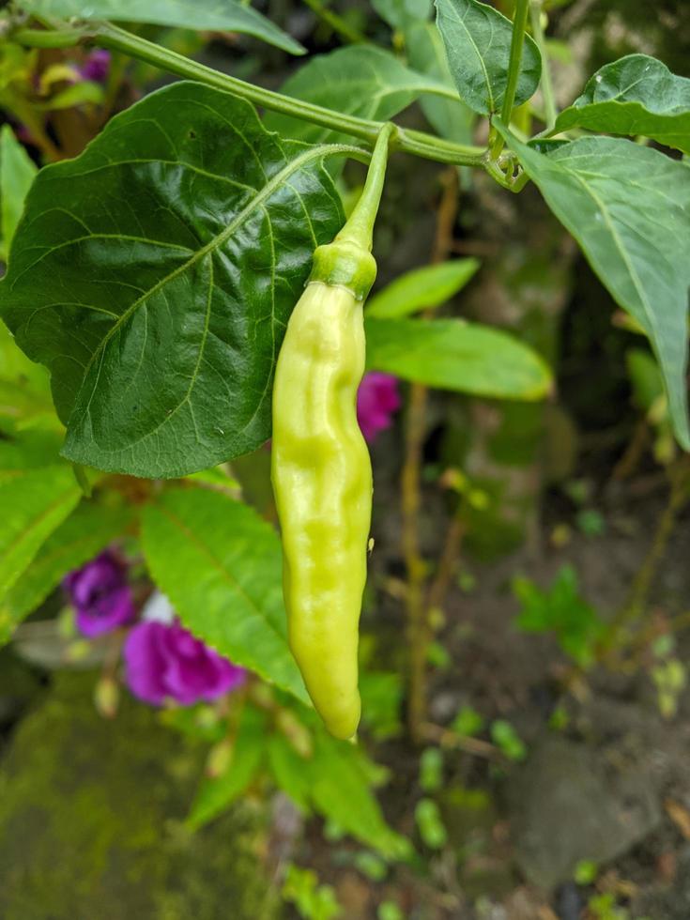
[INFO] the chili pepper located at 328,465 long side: 9.9 cm.
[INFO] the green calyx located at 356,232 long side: 2.8 cm.
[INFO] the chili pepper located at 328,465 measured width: 1.6 cm.
